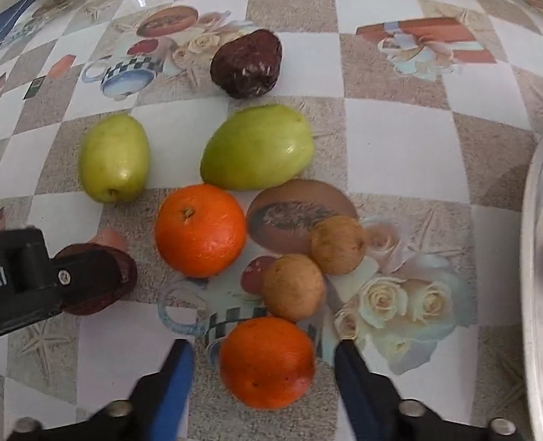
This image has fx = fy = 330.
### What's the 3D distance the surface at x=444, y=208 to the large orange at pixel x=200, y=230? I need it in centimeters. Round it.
11 centimeters

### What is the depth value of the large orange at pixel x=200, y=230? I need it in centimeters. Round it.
12 centimeters

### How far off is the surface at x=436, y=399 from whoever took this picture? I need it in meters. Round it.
0.11 meters

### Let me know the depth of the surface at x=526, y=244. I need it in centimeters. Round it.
10 centimeters

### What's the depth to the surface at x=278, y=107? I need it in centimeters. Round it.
13 centimeters

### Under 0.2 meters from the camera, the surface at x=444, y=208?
Yep

